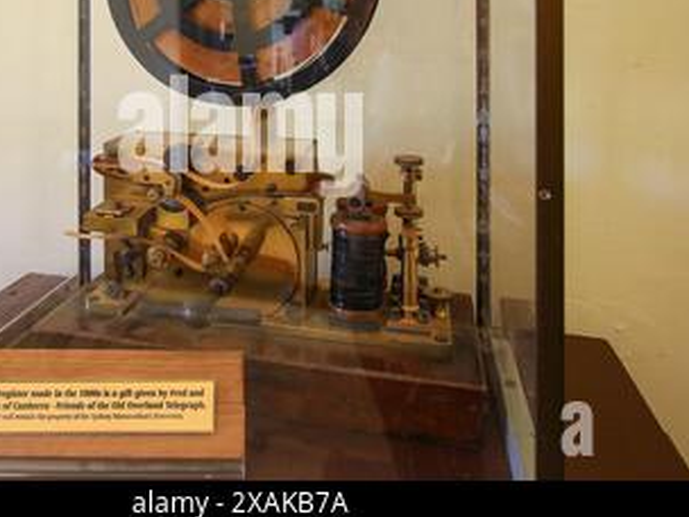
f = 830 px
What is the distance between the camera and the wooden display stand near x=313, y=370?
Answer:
Estimated at 0.580 m.
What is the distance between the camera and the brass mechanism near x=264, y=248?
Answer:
Estimated at 0.662 m.
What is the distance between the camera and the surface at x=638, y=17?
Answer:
Estimated at 0.754 m.
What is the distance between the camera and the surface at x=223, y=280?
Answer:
Estimated at 0.649 m.
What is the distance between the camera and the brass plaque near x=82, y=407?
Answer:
Estimated at 0.539 m.
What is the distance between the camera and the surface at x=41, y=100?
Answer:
Estimated at 0.882 m.
